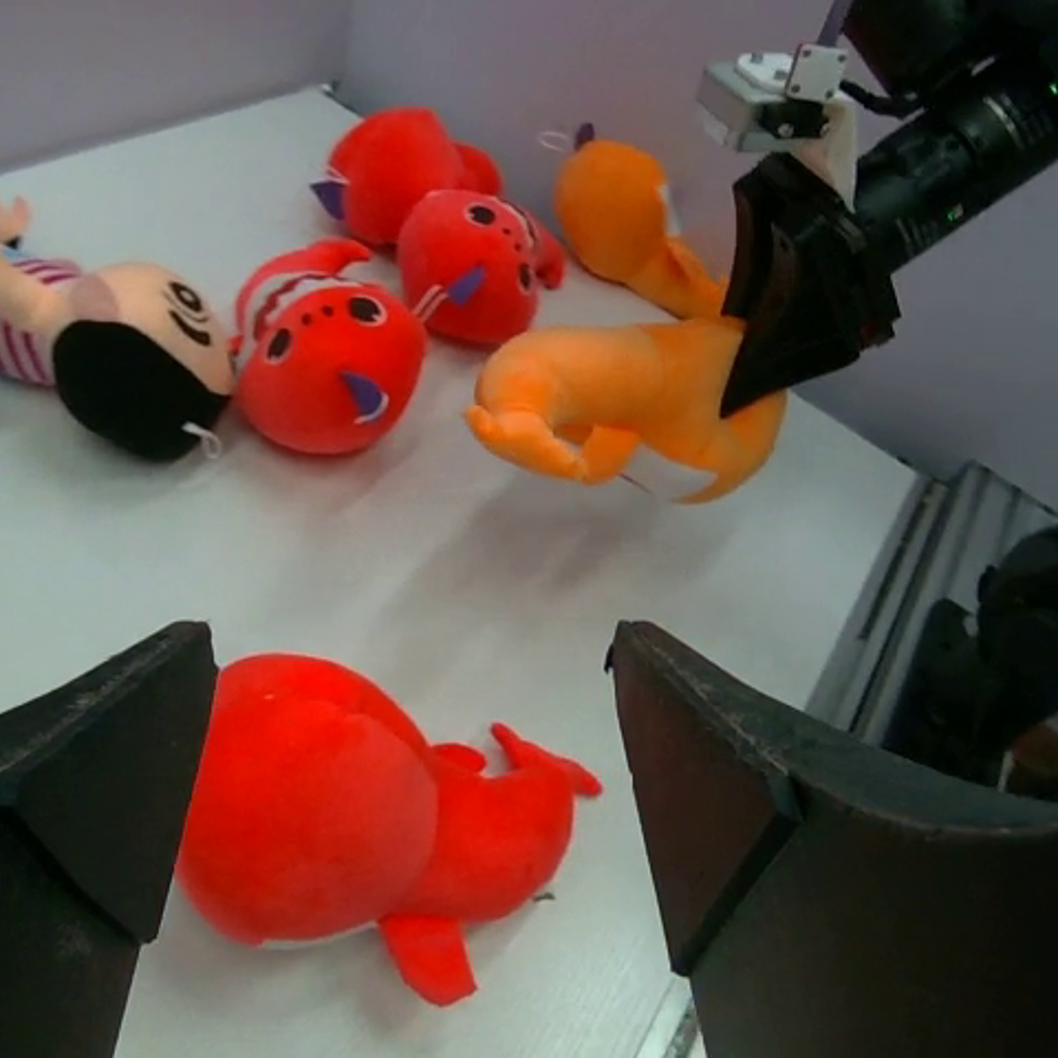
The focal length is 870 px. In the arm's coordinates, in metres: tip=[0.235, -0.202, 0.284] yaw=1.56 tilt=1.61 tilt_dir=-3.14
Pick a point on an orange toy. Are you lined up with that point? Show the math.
Orange toy: pixel (631, 395)
Going straight down, the gripper lands at: (258, 1019)
Gap right in the image: about 0.141 m
Gap up in the image: about 0.267 m
Image right, in the arm's axes = (cos(yaw), sin(yaw)) = (cos(1.56), sin(1.56)) = (0.011, 1.000)
Image up, in the arm's axes = (-sin(yaw), cos(yaw)) = (-1.000, 0.011)
Move = gap right * image right + gap up * image up = 0.141 * (0.011, 1.000) + 0.267 * (-1.000, 0.011) = (-0.265, 0.144) m
New position = tip + move = (0.235, -0.202) + (-0.265, 0.144) = (-0.030, -0.058) m
Length of the move = sqrt((-0.265)^2 + 0.144^2) = 0.302 m
Lined up (within 0.02 m)? 0.302 >= 0.02, so no
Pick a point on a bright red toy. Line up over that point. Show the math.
Bright red toy: pixel (329, 342)
Going straight down, the gripper lands at: (258, 1019)
Gap right in the image: about -0.014 m, ignoring height (the point only appears right of the landing spot because of the viewpoint)
Gap up in the image: about 0.319 m
Image right, in the arm's axes = (cos(yaw), sin(yaw)) = (cos(1.56), sin(1.56)) = (0.011, 1.000)
Image up, in the arm's axes = (-sin(yaw), cos(yaw)) = (-1.000, 0.011)
Move = gap right * image right + gap up * image up = -0.014 * (0.011, 1.000) + 0.319 * (-1.000, 0.011) = (-0.319, -0.010) m
New position = tip + move = (0.235, -0.202) + (-0.319, -0.010) = (-0.084, -0.212) m
Length of the move = sqrt((-0.319)^2 + (-0.010)^2) = 0.319 m
Lined up before the move (within 0.02 m)? 0.319 >= 0.02, so no
